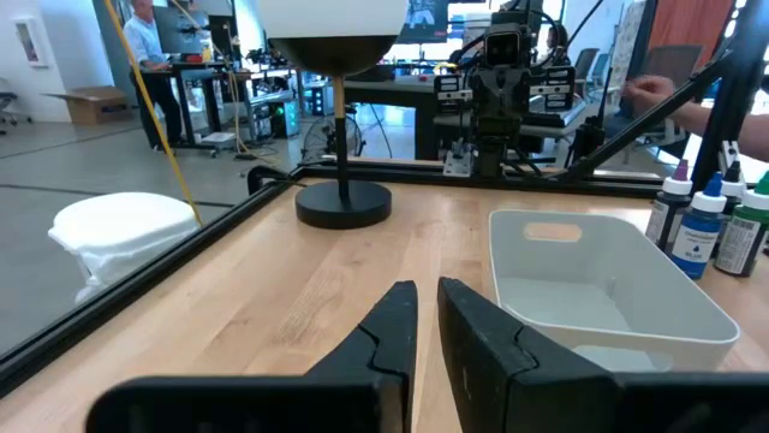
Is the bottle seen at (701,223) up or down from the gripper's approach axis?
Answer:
down
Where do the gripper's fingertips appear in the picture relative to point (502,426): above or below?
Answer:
above
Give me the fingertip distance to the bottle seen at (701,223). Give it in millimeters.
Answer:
439 millimeters
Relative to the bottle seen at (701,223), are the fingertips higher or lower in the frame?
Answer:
lower
